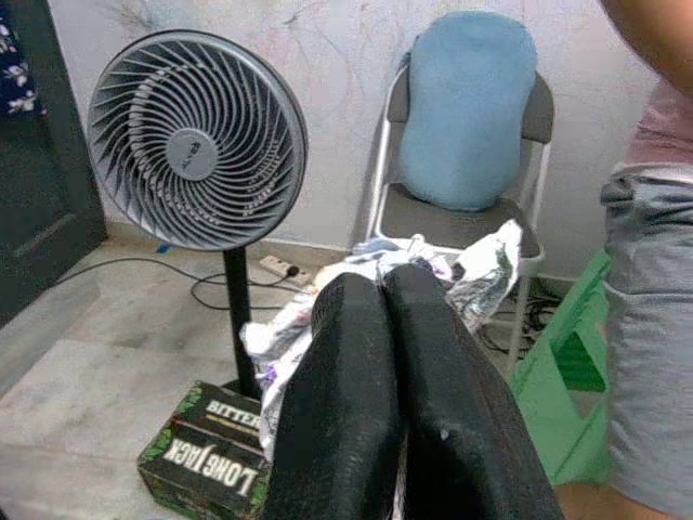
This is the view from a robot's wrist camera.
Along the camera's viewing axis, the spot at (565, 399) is 75 centimeters out.
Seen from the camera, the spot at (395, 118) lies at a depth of 107 centimeters.
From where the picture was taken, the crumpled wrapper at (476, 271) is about 11 centimeters away.
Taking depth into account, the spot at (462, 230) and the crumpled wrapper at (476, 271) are 89 centimeters apart.
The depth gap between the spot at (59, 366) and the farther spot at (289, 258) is 40 centimeters.
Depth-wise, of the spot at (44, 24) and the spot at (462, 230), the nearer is the spot at (462, 230).
